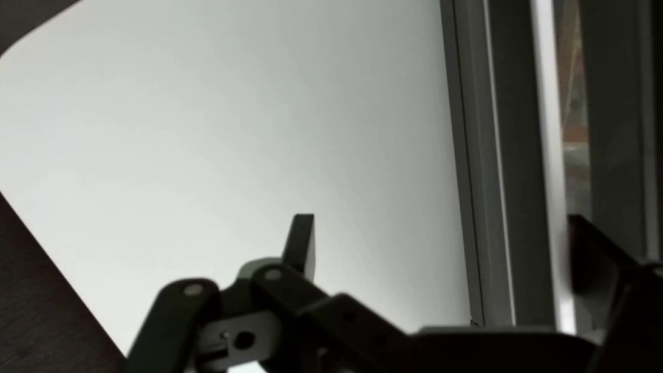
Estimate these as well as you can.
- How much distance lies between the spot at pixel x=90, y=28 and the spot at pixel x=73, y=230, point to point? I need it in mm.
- approx. 153 mm
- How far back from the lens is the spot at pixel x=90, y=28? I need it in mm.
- approx. 332 mm
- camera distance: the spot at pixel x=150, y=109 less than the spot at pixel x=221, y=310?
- no
